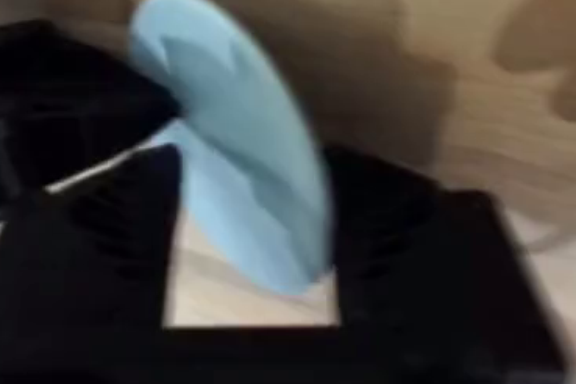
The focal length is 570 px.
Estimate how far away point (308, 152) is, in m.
0.17
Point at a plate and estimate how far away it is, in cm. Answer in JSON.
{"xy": [238, 142], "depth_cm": 19.0}
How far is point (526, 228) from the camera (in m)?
0.20
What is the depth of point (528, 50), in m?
0.16
